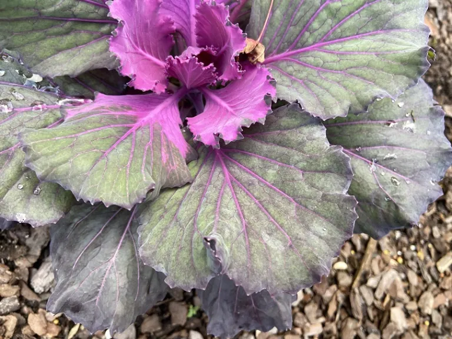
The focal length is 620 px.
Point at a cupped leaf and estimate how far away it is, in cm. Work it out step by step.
Position in the image: (255, 210)
Endpoints: (144, 262), (349, 165)
Size in pixels = √((349 - 144)² + (262 - 165)²) = 227 px
Actual size ≈ 12.4 cm
Distance from the camera = focal length · actual size / size in pixels = 620 · 12.4 / 227 = 33.9 cm
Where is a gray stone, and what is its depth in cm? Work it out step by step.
Position in the image: (43, 278)
Endpoints: (37, 292), (50, 261)
Size in pixels = √((50 - 37)² + (292 - 261)²) = 34 px
Actual size ≈ 2.3 cm
Distance from the camera = focal length · actual size / size in pixels = 620 · 2.3 / 34 = 41.9 cm
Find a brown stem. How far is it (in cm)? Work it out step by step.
Position in the image: (365, 261)
Endpoints: (352, 289), (374, 239)
Size in pixels = √((374 - 352)² + (289 - 239)²) = 55 px
Actual size ≈ 4.3 cm
Distance from the camera = focal length · actual size / size in pixels = 620 · 4.3 / 55 = 48.5 cm
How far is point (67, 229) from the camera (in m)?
0.377
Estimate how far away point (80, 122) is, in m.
0.334
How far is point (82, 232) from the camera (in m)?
0.375
